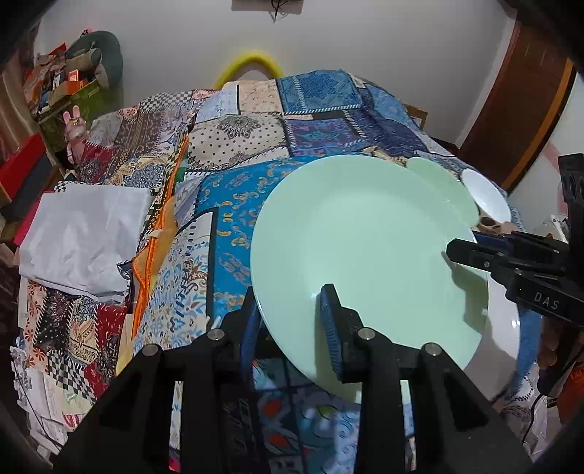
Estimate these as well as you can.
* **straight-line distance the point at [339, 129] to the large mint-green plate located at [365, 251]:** 51.1 cm.
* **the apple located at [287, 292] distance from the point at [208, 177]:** No apple visible.
